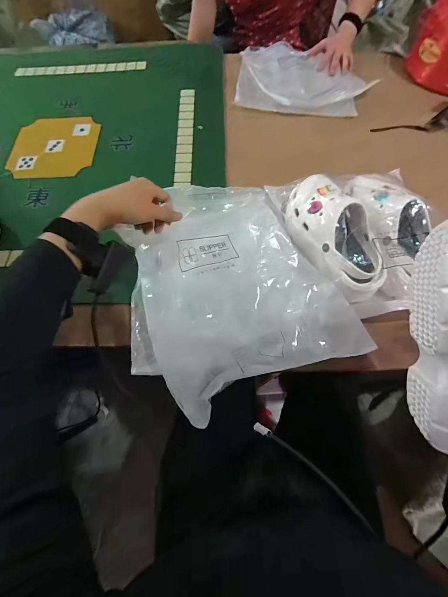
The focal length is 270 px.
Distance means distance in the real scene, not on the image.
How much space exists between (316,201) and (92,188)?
0.486m

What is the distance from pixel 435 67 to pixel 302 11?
468mm

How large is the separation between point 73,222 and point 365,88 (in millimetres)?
811

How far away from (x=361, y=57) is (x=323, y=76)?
25.5 centimetres

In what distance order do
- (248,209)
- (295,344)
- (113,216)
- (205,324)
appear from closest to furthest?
(113,216) → (295,344) → (205,324) → (248,209)

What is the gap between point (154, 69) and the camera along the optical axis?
76.4 cm

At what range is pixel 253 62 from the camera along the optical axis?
763 mm

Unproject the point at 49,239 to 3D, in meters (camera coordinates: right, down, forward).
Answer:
(-0.180, -0.061, 0.276)

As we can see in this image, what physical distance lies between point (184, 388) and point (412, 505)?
594mm

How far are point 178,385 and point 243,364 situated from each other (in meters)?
0.102

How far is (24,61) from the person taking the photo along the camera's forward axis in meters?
0.786

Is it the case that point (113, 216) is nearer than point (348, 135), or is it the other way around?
point (113, 216)

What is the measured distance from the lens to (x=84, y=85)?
0.743 metres

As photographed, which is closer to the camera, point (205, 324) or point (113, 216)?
point (113, 216)

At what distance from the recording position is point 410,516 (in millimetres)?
580

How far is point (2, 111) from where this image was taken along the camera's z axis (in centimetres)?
72.3

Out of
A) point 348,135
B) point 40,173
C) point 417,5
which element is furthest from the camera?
point 417,5

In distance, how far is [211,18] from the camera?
92.1 cm

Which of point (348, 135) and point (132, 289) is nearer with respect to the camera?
point (132, 289)

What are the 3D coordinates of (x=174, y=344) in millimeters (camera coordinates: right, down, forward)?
(-76, 70, 410)

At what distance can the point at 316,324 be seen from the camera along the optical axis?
396 mm

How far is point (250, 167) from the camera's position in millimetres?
659

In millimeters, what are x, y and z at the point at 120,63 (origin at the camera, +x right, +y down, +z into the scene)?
(-298, -675, 769)
